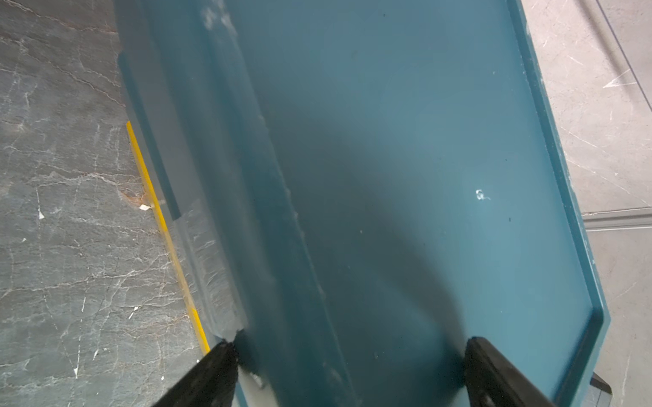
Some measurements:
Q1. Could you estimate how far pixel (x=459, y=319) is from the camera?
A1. 97 mm

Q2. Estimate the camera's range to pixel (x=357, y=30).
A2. 88 mm

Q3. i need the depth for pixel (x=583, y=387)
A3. 124 mm

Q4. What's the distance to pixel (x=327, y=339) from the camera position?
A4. 67 mm

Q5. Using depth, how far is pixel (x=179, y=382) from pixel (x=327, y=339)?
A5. 42 mm

